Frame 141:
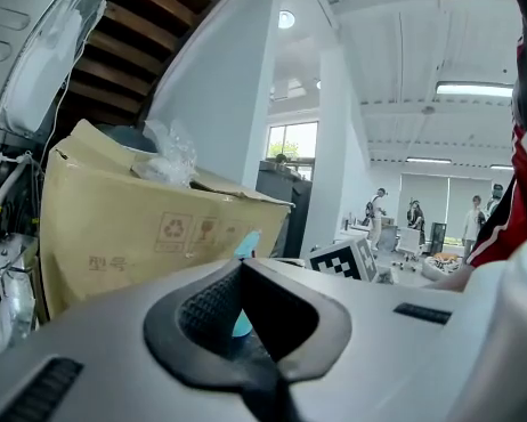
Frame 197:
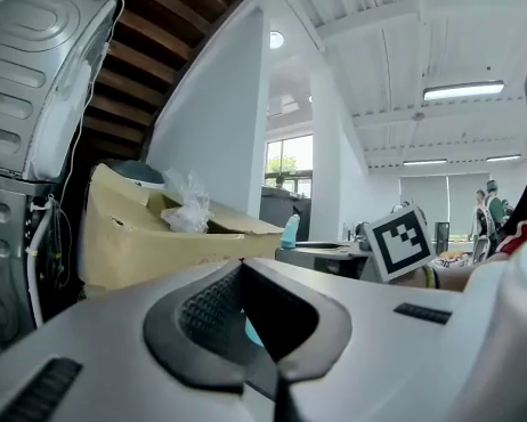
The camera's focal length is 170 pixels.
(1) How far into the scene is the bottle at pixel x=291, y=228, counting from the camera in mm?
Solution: 266
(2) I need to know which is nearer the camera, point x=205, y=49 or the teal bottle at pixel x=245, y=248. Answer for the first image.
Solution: teal bottle at pixel x=245, y=248
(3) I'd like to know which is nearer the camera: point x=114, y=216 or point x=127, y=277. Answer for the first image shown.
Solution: point x=114, y=216
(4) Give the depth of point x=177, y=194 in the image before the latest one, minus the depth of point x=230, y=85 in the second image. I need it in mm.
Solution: -712
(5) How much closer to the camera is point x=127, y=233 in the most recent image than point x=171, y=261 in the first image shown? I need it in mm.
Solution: 39
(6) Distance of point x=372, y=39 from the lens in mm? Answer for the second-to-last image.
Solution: 1190
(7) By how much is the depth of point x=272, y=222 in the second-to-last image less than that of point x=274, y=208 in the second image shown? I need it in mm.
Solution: 727
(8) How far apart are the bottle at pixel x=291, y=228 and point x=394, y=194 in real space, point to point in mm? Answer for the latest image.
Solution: 6518
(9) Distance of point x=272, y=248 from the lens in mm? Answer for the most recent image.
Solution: 540
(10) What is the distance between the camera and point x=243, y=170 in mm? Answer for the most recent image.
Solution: 841
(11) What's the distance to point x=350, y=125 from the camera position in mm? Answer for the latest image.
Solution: 2749
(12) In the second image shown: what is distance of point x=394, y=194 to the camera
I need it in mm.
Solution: 5163
